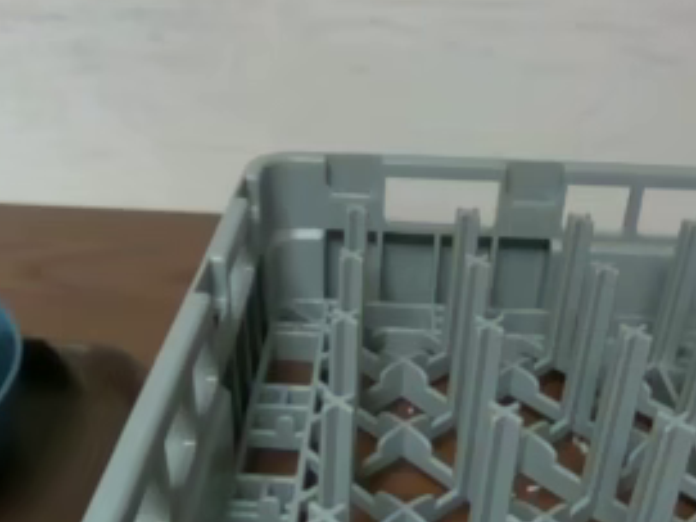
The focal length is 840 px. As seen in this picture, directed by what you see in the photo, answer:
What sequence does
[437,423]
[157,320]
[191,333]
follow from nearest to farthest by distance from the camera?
1. [191,333]
2. [437,423]
3. [157,320]

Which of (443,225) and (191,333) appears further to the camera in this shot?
(443,225)

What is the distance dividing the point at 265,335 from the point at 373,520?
0.127 meters

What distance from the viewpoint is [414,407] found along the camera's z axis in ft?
1.314

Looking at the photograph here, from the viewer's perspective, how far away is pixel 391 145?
0.590 metres

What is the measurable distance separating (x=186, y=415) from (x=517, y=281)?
0.782 ft

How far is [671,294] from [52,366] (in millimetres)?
325

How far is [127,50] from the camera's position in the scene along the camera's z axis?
22.71 inches

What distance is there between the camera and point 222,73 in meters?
0.578

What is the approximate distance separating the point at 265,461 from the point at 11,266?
271 mm

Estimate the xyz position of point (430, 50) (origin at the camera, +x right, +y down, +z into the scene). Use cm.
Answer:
(5.3, -13.6, 56.1)

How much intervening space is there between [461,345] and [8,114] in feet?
1.282

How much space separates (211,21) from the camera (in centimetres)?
56.4

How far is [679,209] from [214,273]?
12.38 inches

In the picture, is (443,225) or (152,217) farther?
(152,217)

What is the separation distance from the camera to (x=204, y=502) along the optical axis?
0.918 feet

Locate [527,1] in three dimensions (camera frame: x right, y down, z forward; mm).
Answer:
(113, -162, 544)

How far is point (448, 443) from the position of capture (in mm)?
380

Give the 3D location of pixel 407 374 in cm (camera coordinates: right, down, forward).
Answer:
(2.9, 5.6, 40.6)

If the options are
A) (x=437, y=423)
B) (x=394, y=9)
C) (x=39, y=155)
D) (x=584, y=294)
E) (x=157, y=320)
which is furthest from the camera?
(x=39, y=155)

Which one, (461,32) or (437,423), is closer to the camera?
(437,423)

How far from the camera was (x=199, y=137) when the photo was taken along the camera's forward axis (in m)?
0.598

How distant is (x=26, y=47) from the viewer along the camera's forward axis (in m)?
0.580
